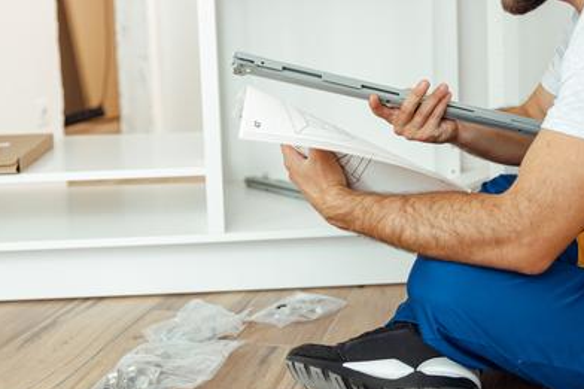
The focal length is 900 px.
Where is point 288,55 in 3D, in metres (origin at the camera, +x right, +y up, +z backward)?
(-0.01, 0.34, -2.18)

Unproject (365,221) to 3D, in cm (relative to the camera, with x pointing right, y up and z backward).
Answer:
(9, -3, -117)

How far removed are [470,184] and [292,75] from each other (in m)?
0.84

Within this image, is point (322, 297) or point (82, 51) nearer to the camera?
point (322, 297)

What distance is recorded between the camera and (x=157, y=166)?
1.73m

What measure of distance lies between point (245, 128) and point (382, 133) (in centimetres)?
107

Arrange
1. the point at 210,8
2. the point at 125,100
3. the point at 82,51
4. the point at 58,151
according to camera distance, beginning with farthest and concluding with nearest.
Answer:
the point at 82,51, the point at 125,100, the point at 58,151, the point at 210,8

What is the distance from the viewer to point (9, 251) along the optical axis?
1.75 m

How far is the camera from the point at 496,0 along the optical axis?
1.92 meters

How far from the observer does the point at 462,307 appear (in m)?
1.13

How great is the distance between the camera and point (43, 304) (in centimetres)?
178

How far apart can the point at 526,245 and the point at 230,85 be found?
4.10ft

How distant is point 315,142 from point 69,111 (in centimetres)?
417

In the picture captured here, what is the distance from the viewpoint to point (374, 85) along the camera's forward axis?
3.98ft

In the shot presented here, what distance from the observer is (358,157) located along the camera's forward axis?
1211 mm

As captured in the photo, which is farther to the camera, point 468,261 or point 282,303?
point 282,303

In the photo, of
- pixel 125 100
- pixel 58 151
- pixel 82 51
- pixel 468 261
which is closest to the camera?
pixel 468 261

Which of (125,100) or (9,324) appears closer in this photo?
(9,324)

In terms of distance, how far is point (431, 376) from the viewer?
46.5 inches

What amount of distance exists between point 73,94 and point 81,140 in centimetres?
306

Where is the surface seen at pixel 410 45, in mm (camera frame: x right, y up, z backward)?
(281, 355, -2128)

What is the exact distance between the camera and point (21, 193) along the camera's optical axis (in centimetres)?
216

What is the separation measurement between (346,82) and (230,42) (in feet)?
3.40
